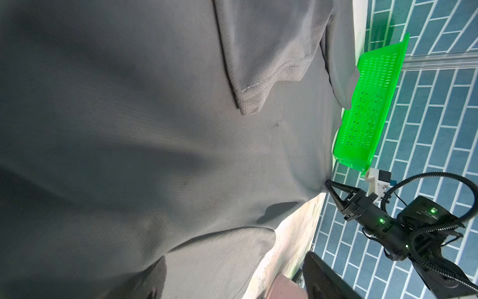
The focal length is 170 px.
Is the grey cloth at (138, 165) positioned less than 1.1 in from the arm's fingertips? (yes/no)

no

